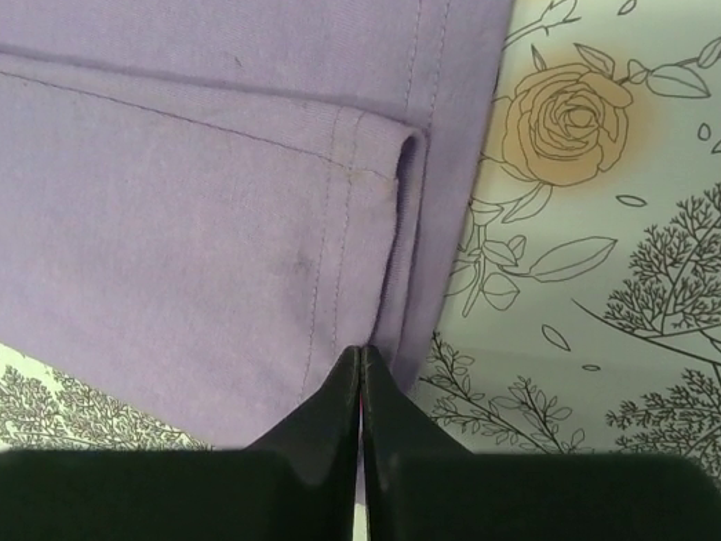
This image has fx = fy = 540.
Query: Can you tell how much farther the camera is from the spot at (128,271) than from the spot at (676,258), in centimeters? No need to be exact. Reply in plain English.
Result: The offset in depth of the spot at (128,271) relative to the spot at (676,258) is 6cm.
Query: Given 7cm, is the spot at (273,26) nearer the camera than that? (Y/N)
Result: N
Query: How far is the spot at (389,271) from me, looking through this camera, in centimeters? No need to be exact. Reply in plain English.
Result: The picture puts the spot at (389,271) at a depth of 14cm.
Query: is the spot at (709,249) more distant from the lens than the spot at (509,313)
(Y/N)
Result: N
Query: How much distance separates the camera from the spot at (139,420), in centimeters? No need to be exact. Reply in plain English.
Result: The range from the camera to the spot at (139,420) is 21cm.
